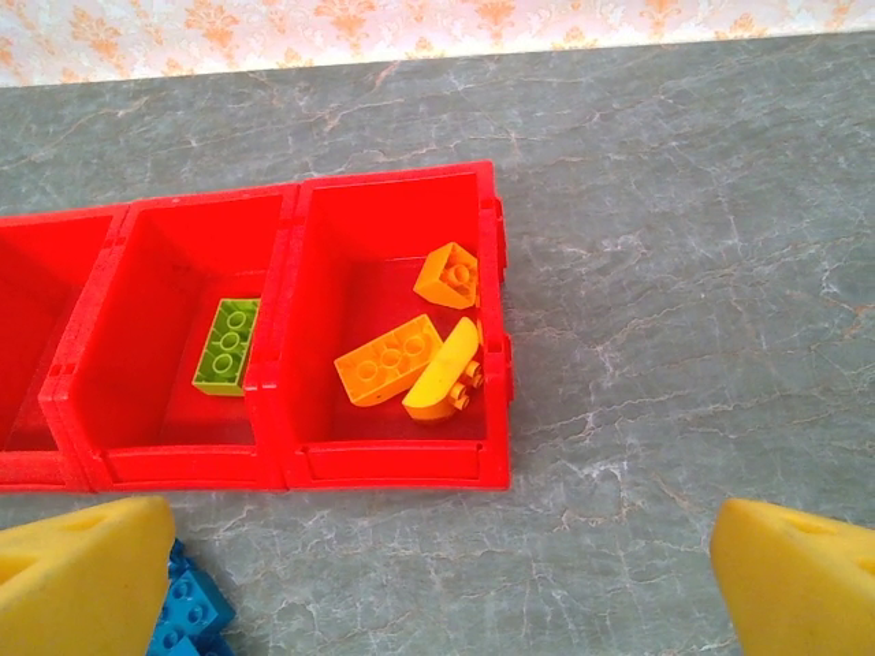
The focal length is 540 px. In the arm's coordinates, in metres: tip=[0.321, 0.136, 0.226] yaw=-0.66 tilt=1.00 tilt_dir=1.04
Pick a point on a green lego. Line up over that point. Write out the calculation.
Green lego: pixel (226, 349)
Where the gripper would land: (526, 598)
Offset right in the picture ≈ -0.180 m
Offset up in the picture ≈ 0.146 m
Picture right, in the arm's axes = (cos(yaw), sin(yaw)) = (cos(-0.66), sin(-0.66)) = (0.790, -0.613)
Picture up, in the arm's axes = (-sin(yaw), cos(yaw)) = (0.613, 0.790)
Move = offset right · picture right + offset up · picture up = -0.180 · (0.790, -0.613) + 0.146 · (0.613, 0.790) = (-0.053, 0.226) m
New position = tip + move = (0.321, 0.136) + (-0.053, 0.226) = (0.268, 0.362) m
Length of the move = √((-0.053)² + 0.226²) = 0.232 m
Already lined up (within 0.02 m)? 0.232 ≥ 0.02, so no
